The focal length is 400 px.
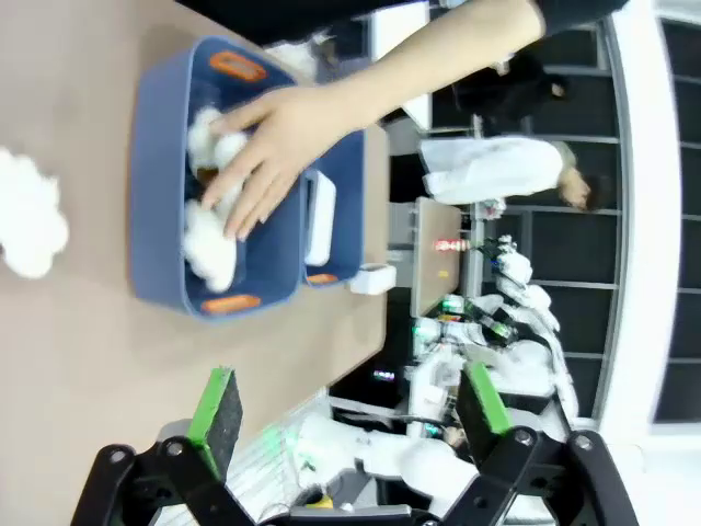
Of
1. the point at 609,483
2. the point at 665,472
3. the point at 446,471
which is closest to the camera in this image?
the point at 609,483

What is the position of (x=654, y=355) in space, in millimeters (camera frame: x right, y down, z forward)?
(2981, 847, 3010)

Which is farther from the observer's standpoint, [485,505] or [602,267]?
[602,267]

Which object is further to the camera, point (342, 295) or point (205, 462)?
point (342, 295)

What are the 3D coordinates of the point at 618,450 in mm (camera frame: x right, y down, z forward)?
(2705, 1833, 3052)

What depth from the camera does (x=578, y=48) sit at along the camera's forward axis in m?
3.173

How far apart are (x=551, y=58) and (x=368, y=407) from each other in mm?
3775

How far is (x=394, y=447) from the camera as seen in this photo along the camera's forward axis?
893mm

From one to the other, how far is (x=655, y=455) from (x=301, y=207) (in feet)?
14.082

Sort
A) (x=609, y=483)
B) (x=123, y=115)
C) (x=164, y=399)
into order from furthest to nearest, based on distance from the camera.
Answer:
1. (x=164, y=399)
2. (x=123, y=115)
3. (x=609, y=483)

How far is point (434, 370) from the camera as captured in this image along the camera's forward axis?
2.029 meters

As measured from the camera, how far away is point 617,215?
329.1cm

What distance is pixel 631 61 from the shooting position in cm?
272.3

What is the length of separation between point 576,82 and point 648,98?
31.62 inches

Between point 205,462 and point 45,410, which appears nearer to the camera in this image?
point 205,462

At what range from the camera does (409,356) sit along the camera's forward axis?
1881 mm

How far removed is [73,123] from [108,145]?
0.151 feet

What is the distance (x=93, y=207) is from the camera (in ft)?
1.043

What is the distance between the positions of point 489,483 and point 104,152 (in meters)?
0.396

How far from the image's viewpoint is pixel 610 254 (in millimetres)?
3377

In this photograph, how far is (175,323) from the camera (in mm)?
424

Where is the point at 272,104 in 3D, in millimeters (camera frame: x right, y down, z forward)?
(-71, -150, 336)

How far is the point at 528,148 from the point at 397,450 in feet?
4.805
